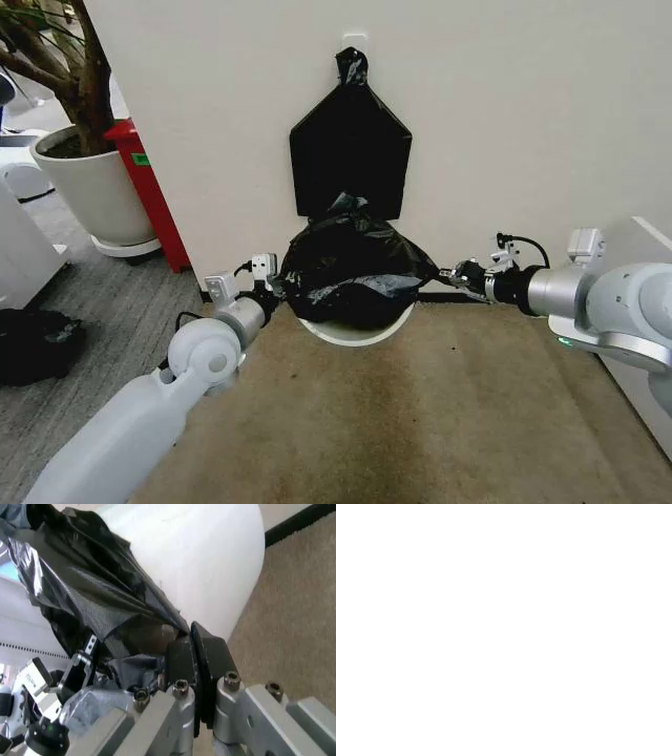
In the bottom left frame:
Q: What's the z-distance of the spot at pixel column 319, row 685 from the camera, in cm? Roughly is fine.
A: 48 cm.
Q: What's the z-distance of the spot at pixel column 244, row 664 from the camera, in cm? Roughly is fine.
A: 63 cm.
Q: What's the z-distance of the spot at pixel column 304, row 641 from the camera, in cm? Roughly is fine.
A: 53 cm.
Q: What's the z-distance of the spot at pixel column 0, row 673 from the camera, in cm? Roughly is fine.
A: 207 cm.
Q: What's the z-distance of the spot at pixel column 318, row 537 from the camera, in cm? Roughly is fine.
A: 55 cm.
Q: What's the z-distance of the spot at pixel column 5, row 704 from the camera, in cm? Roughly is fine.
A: 179 cm.
